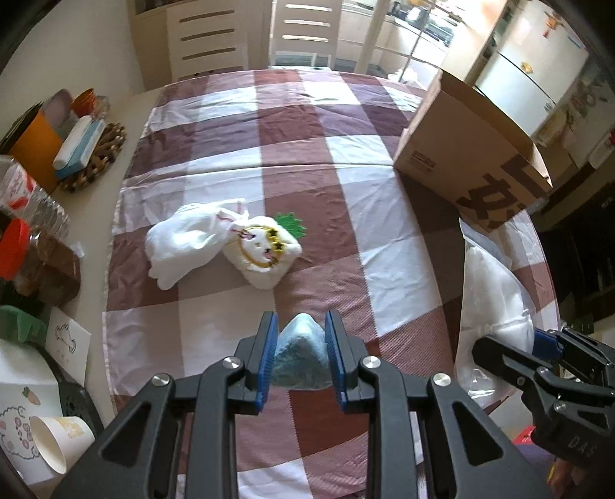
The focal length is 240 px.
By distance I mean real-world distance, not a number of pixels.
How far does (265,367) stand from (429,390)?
59 millimetres

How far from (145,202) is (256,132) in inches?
7.84

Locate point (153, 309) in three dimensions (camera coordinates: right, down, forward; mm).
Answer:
(-165, 56, 221)

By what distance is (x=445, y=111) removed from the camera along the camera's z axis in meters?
0.212

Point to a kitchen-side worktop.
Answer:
(413, 33)

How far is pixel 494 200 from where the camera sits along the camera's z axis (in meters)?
0.269

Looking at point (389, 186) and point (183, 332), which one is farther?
point (389, 186)

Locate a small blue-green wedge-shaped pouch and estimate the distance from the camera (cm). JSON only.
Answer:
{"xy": [302, 357], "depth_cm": 10.1}

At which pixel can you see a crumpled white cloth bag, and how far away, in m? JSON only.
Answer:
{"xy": [184, 238], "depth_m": 0.217}

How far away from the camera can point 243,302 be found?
239 mm

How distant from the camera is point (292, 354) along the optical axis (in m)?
0.102

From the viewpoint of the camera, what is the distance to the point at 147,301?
22.2cm

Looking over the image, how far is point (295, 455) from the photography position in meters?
0.185

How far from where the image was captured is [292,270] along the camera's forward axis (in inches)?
10.21

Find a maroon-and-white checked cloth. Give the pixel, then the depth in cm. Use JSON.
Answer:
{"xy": [346, 245], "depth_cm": 28.0}

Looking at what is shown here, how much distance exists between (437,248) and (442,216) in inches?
2.51

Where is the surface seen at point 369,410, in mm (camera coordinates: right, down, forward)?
(23, 51, 66)

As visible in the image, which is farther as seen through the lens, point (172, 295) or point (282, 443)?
point (172, 295)

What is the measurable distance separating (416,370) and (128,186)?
463 millimetres

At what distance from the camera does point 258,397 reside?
0.068m

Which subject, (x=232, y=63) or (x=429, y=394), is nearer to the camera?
(x=429, y=394)
